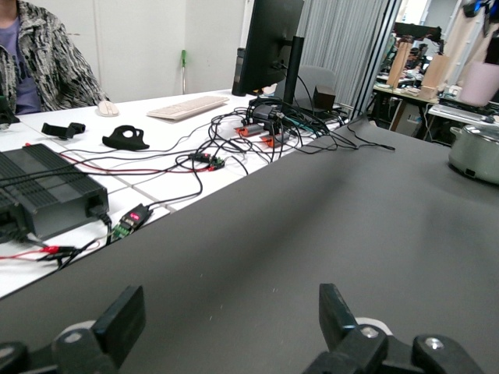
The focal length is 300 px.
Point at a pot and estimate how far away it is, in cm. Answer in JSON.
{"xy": [473, 153], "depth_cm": 98.0}
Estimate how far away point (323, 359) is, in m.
0.09
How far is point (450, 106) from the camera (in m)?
2.35
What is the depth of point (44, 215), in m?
0.46
